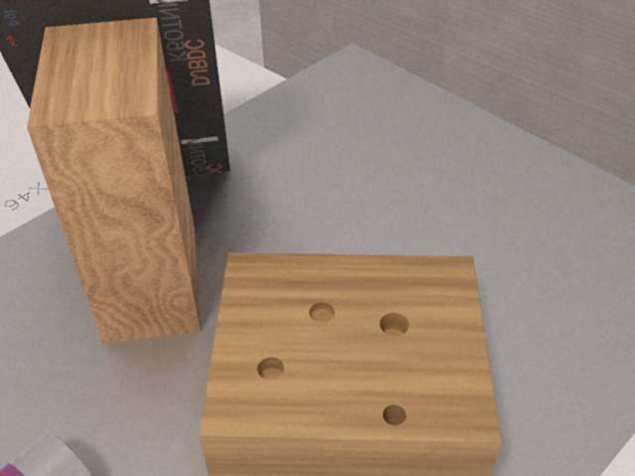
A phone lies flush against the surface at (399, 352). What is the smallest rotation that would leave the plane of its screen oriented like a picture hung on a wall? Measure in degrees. 90
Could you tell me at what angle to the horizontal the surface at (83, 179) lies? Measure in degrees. 90
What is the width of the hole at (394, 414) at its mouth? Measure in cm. 0.8
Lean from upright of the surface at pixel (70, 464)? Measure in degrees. 49
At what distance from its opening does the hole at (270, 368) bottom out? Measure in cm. 0.7
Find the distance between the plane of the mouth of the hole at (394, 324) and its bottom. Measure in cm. 1.0
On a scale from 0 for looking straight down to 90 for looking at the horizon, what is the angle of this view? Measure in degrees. 45
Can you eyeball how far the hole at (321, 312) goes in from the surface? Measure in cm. 0.4
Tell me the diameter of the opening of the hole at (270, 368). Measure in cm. 1.0
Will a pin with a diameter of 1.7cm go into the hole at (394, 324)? No.
